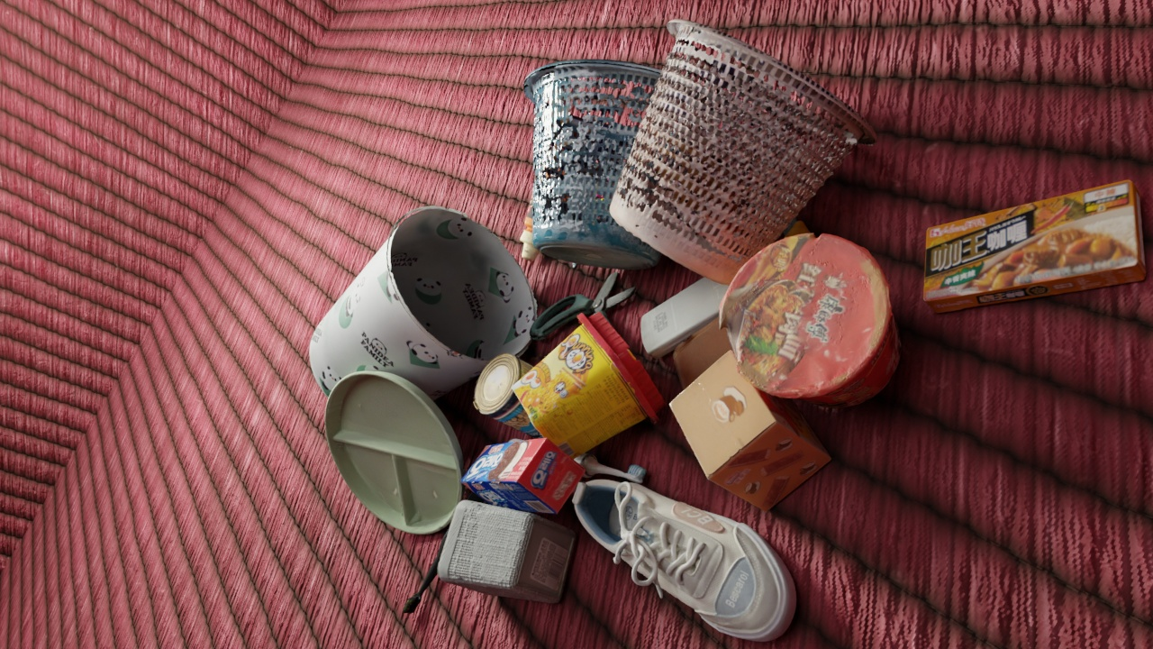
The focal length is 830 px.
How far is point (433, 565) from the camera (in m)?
0.997
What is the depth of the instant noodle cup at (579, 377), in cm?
86.9
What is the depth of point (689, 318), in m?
0.876
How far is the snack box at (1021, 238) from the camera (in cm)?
65.5
